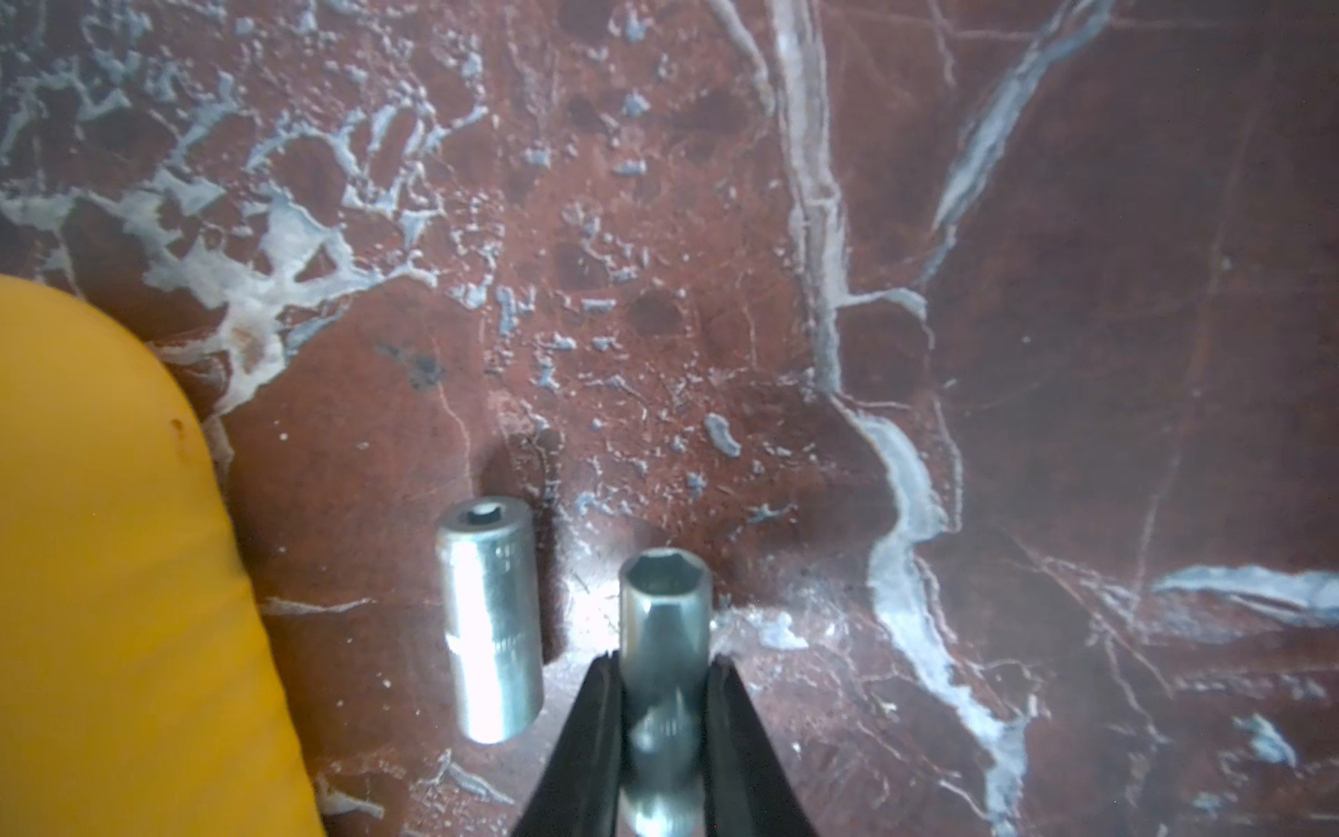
Input: Estimate depth: the thin socket at (485, 530).
Output: Approximately 0.094 meters.
Input: Would you mind estimating how wide the thin socket at (485, 530) is?
Output: About 0.019 meters across.
